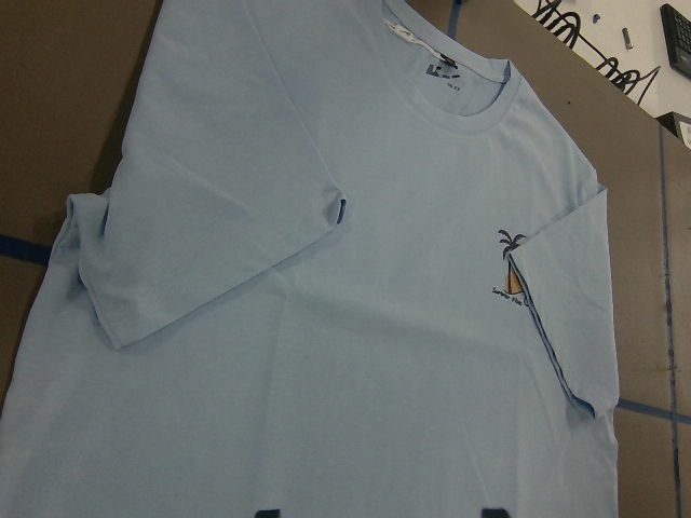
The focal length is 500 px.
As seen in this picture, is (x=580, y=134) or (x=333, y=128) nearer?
(x=333, y=128)

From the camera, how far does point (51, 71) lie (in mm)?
272

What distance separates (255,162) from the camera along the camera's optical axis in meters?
0.332

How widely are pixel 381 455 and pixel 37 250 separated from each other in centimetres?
24.6

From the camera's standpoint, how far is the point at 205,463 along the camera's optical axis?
0.918 ft

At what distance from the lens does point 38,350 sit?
0.246 meters

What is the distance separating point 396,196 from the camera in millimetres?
397

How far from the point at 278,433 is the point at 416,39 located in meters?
0.346

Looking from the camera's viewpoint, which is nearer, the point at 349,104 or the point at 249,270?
the point at 249,270

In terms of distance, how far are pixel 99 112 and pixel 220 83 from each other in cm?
8.0

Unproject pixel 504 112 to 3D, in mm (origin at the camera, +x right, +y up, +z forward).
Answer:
(158, 148, 499)

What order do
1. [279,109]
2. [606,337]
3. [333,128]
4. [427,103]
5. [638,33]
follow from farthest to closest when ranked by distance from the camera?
[638,33] → [606,337] → [427,103] → [333,128] → [279,109]

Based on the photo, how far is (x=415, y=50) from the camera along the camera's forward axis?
1.447 feet

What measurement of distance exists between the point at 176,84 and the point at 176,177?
0.060 metres

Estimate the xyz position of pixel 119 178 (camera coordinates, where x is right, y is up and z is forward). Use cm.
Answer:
(-12.7, 4.7, 28.2)

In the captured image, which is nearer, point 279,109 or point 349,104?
point 279,109

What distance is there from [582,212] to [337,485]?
394mm

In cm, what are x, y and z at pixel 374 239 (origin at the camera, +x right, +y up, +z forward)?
(2.1, 1.7, 37.7)

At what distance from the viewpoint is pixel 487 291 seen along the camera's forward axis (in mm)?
437

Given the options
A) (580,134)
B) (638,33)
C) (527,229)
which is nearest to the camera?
(527,229)

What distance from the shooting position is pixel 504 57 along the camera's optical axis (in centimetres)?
51.8

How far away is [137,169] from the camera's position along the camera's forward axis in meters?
0.288

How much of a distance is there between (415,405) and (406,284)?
90mm
